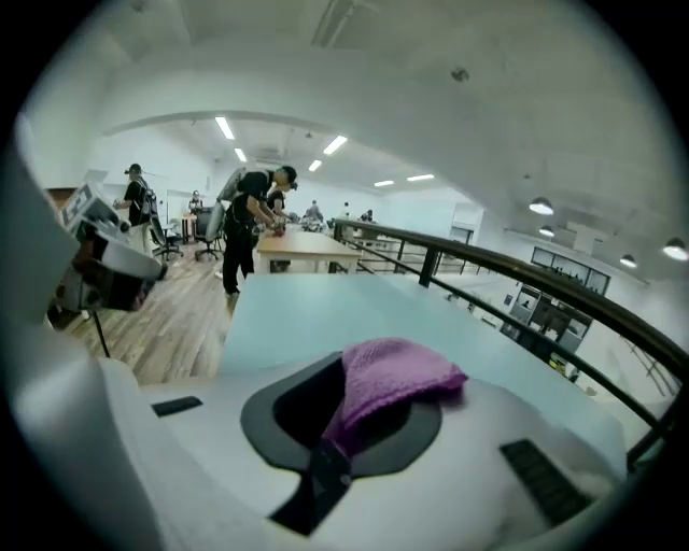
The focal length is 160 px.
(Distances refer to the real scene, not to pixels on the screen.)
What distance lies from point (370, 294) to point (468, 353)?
1.285ft

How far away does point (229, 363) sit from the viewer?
23.7 cm

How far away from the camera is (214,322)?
50.37 inches

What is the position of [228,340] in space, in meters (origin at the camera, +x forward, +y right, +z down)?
(0.285, -0.246, 0.145)

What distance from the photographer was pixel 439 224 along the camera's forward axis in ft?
16.597

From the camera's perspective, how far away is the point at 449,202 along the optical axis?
185.51 inches

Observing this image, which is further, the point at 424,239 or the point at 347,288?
the point at 424,239

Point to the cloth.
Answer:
(393,377)

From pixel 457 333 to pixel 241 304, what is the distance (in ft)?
2.187

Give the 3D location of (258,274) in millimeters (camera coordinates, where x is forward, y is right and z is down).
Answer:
(623, -355, 12)

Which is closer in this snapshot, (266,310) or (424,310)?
(266,310)

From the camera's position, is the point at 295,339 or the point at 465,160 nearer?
the point at 295,339

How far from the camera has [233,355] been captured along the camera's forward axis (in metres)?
0.256

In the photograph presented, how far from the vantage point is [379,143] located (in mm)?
1932

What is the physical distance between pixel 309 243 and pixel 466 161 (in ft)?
11.353

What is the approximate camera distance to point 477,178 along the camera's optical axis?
8.857ft

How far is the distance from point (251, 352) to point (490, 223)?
6.329m

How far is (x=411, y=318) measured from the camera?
50.7 centimetres
